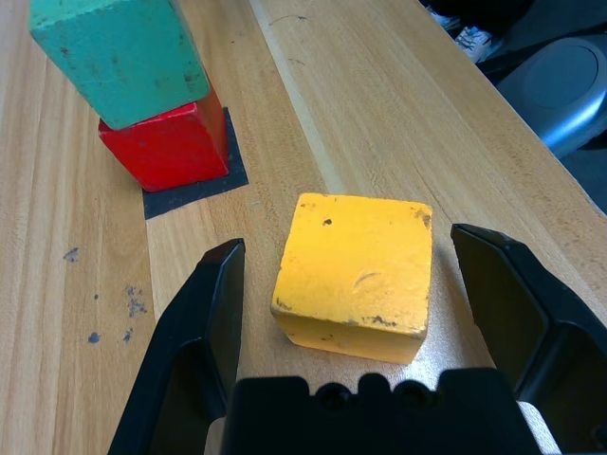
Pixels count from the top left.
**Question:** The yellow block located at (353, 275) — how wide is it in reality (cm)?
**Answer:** 4.1

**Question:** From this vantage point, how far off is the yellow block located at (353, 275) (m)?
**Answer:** 0.102

